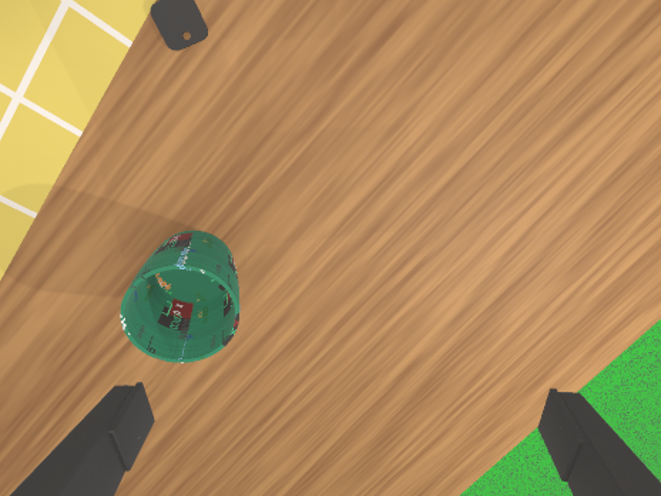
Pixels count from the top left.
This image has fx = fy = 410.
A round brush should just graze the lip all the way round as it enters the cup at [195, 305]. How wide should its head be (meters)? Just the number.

0.052

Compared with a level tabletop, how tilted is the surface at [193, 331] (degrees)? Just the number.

87

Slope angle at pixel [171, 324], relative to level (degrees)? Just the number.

86

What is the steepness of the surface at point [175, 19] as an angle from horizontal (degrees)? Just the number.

0

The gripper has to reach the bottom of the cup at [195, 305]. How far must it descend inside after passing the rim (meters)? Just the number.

0.053

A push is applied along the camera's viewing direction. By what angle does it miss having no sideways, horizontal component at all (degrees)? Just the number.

25

